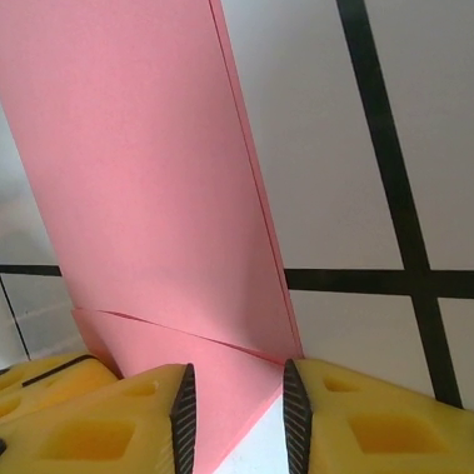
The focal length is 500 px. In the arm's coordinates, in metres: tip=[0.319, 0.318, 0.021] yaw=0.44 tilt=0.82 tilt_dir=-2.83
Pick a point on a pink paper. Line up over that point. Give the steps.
Pink paper: pixel (89, 8)
Going straight down, the gripper lands at: (268, 367)
Gap right in the image ≈ -0.050 m
Gap up in the image ≈ 0.068 m
Image right, in the arm's axes = (cos(yaw), sin(yaw)) = (cos(0.44), sin(0.44)) = (0.905, 0.426)
Image up, in the arm's axes = (-sin(yaw), cos(yaw)) = (-0.426, 0.905)
Move = gap right × image right + gap up × image up = -0.050 × (0.905, 0.426) + 0.068 × (-0.426, 0.905) = (-0.074, 0.040) m
New position = tip + move = (0.319, 0.318) + (-0.074, 0.040) = (0.245, 0.358) m
Distance to move = √((-0.074)² + 0.040²) = 0.084 m
Lined up already (within 0.02 m)? 0.084 ≥ 0.02, so no
